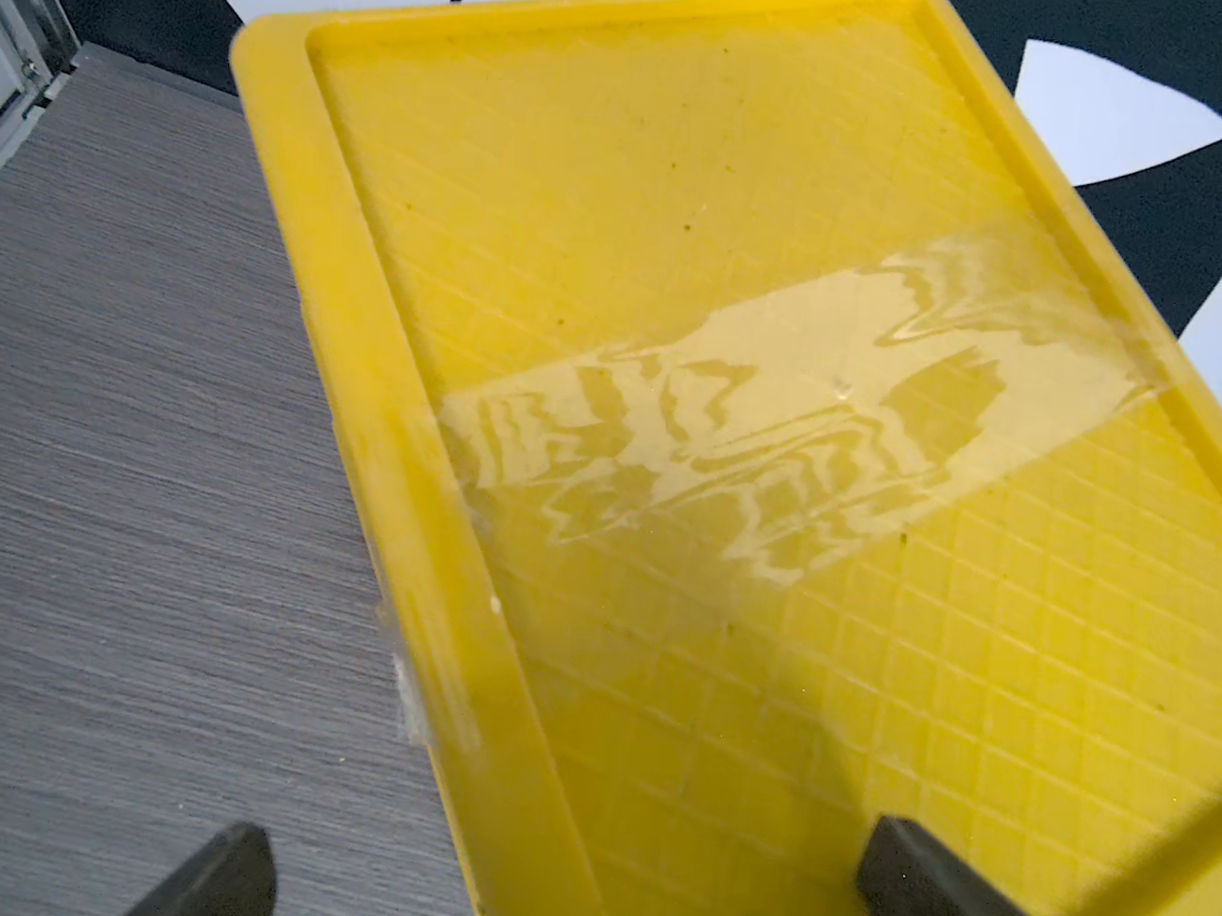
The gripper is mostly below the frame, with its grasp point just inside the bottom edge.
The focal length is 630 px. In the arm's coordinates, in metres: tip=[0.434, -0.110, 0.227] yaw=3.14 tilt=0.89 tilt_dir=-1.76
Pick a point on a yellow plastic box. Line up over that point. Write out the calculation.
Yellow plastic box: pixel (830, 523)
Spot straight below the gripper: (555, 861)
Error right in the picture ≈ 0.049 m
Error up in the picture ≈ 0.051 m
Picture right, in the arm's axes = (cos(yaw), sin(yaw)) = (cos(3.14), sin(3.14)) = (-1.000, 0.002)
Picture up, in the arm's axes = (-sin(yaw), cos(yaw)) = (-0.002, -1.000)
Move = error right · picture right + error up · picture up = 0.049 · (-1.000, 0.002) + 0.051 · (-0.002, -1.000) = (-0.049, -0.051) m
New position = tip + move = (0.434, -0.110) + (-0.049, -0.051) = (0.385, -0.161) m
Length of the move = √((-0.049)² + (-0.051)²) = 0.071 m
Lined up already (within 0.02 m)? 0.071 ≥ 0.02, so no
